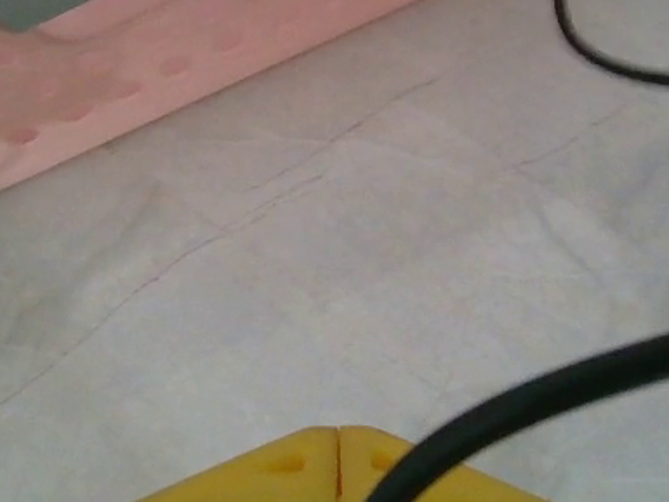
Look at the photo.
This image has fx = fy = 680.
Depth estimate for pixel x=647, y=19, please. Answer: Around 17.5 centimetres
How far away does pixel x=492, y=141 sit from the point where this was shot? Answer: Around 17.4 centimetres
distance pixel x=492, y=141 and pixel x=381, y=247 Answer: Around 4.0 centimetres
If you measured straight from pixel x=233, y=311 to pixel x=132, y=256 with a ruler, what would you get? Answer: Around 3.3 centimetres
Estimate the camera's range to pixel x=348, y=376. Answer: Around 16.6 centimetres
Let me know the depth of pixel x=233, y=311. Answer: Around 17.5 centimetres
